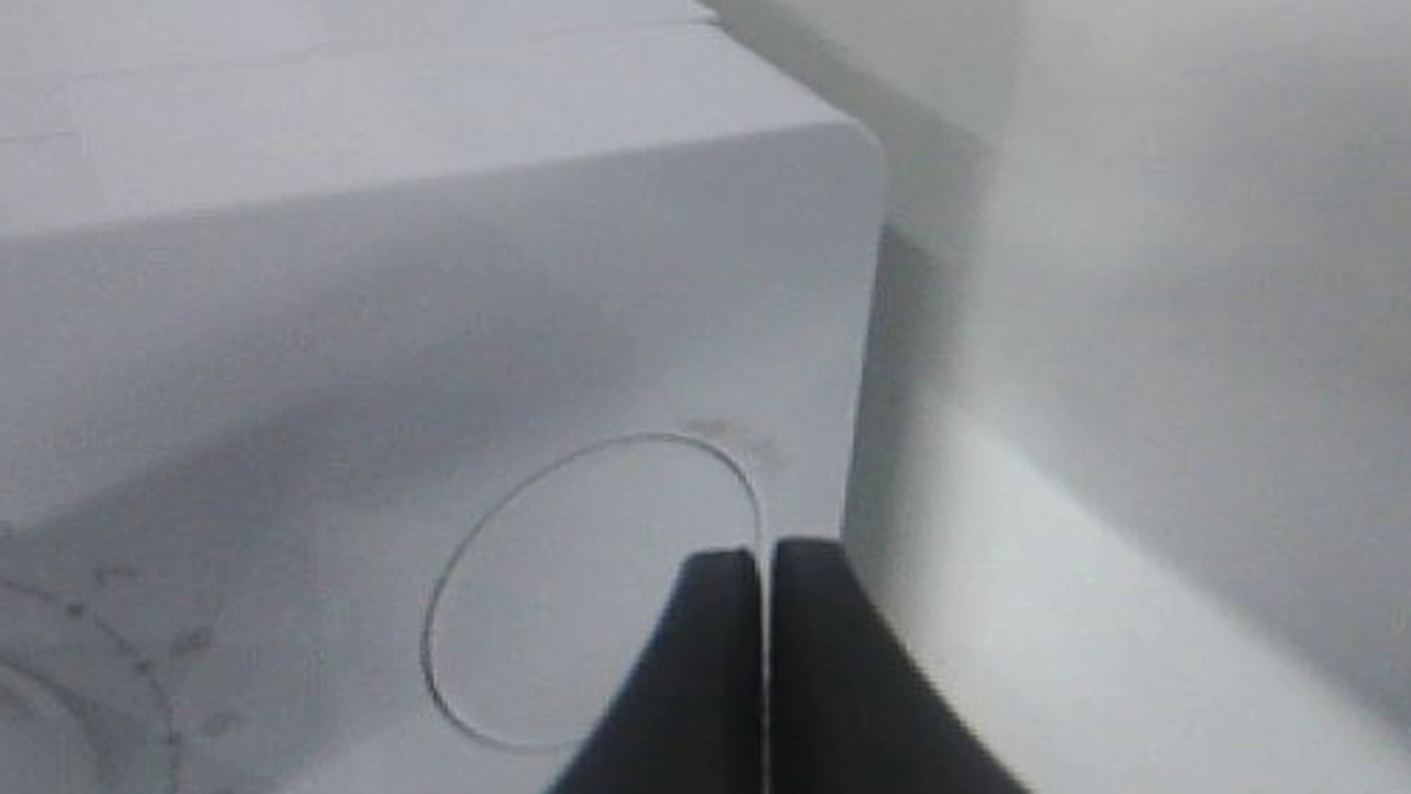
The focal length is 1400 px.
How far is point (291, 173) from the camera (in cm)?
10.6
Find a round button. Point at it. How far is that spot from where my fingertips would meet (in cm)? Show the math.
Where the fingertips would meet: at (734, 650), depth ≈ 12.0 cm
Round button: at (570, 603), depth ≈ 13.2 cm
Ahead = object depth − fingertip depth = 13.2 − 12.0 = 1.2 cm
Right of the fingertips ≈ -1.5 cm
Down from the fingertips ≈ -0.1 cm
Straight-line distance = √(ahead² + right² + down²) = √(1.2² + (-1.5)² + (-0.1)²) = 1.9 cm
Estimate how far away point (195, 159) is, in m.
0.107
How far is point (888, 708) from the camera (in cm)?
9.0
